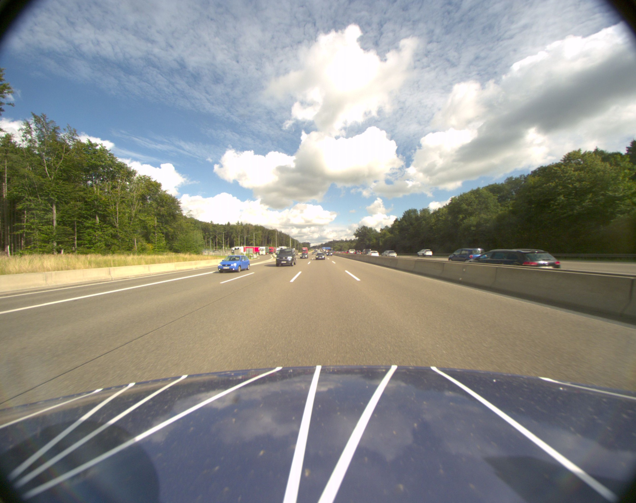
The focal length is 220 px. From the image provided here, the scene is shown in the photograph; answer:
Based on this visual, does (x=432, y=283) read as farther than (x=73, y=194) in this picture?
No

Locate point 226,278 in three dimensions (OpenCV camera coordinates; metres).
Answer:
(-6.23, 1.64, 14.96)

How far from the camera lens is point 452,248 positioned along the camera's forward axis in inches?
2314

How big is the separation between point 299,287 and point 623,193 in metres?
41.4

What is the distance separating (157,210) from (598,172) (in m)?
92.6

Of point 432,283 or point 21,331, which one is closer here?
point 21,331

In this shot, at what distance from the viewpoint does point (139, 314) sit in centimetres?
638

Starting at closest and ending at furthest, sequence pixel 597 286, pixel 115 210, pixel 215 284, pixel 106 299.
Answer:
pixel 597 286
pixel 106 299
pixel 215 284
pixel 115 210

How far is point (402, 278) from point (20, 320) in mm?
14592

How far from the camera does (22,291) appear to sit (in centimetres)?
1051

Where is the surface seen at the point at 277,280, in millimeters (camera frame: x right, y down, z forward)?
(-2479, 1560, 13110)

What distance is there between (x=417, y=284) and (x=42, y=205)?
5822cm

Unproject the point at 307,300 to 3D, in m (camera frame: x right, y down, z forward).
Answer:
(-0.41, 1.59, 7.61)

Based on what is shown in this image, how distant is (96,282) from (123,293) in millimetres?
6383

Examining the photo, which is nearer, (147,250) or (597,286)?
(597,286)

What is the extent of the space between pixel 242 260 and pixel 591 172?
4694 centimetres

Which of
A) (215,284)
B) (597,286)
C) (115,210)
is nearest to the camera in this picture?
(597,286)

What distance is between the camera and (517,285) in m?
7.21

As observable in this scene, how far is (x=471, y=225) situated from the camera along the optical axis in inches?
1948

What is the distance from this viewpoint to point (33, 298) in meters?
9.42

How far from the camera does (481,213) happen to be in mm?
52733

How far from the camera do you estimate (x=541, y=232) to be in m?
34.3

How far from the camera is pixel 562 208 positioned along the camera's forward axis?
103 ft
